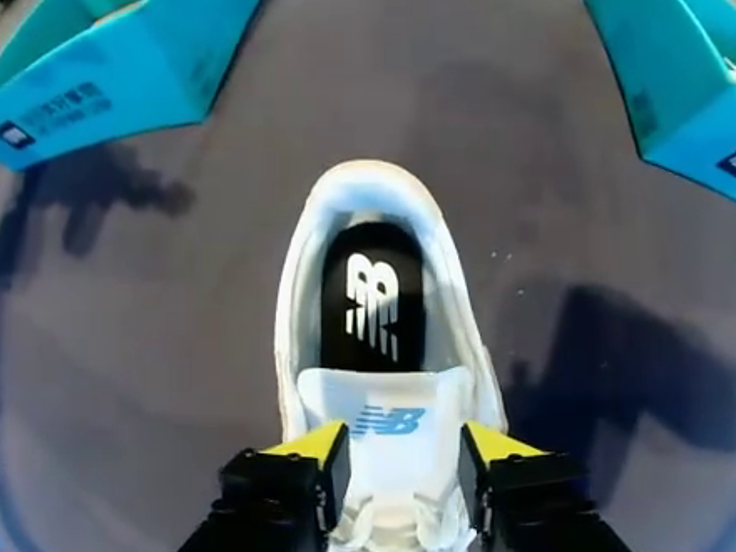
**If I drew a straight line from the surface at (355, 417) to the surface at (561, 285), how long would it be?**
about 18.5 centimetres

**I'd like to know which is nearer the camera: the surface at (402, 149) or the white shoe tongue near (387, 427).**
the white shoe tongue near (387, 427)

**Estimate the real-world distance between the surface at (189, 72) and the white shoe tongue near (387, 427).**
about 28.9 centimetres

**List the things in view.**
White shoe, two blue boxes, gripper jaws, gray surface.

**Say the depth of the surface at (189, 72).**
about 22.5 centimetres

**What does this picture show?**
A white shoe with a black insole sits on a gray surface between the gripper's black and yellow jaws, with two blue boxes in the upper corners.

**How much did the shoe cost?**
I can't tell the shoe's price from the photo.

